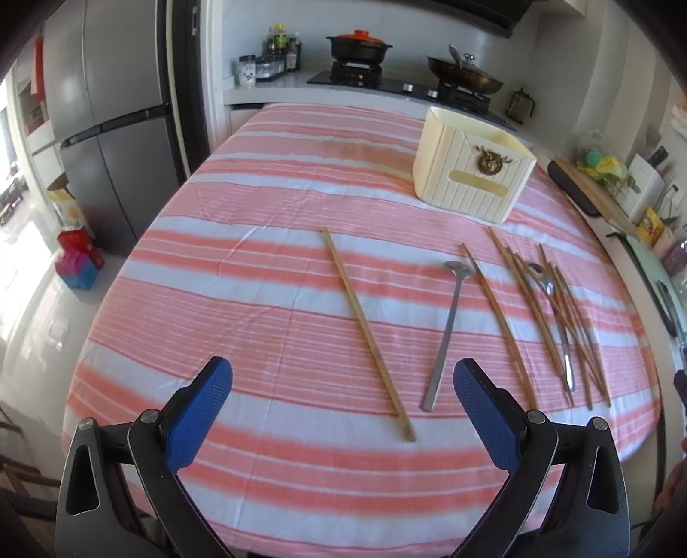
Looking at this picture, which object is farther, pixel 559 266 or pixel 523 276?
pixel 559 266

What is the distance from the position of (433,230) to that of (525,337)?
0.17m

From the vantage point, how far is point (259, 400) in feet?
0.57

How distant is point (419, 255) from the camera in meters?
0.29

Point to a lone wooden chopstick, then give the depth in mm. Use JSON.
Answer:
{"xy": [367, 330], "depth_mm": 223}

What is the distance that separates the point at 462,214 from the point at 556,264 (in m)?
0.18

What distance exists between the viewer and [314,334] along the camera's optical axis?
0.22m

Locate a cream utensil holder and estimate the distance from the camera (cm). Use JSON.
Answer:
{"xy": [472, 171], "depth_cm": 30.0}

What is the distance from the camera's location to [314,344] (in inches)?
8.27

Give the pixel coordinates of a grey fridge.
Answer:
(112,107)

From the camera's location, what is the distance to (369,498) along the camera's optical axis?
0.446 feet

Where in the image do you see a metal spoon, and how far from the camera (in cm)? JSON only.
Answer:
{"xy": [446, 335], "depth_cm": 22.7}

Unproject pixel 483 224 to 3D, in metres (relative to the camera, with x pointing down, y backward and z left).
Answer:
(-0.087, -0.346, -0.210)

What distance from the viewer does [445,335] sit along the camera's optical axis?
0.23 m

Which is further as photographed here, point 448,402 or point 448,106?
point 448,106

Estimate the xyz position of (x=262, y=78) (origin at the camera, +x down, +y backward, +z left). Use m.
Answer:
(-0.683, -0.657, 0.260)

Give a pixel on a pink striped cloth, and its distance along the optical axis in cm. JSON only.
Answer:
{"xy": [279, 206], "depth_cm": 31.6}

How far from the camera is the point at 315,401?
18.0 cm

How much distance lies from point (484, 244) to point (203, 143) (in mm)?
809

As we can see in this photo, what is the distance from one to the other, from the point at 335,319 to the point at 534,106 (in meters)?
1.37

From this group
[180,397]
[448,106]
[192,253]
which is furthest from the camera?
[448,106]

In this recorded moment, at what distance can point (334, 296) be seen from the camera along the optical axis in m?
0.24
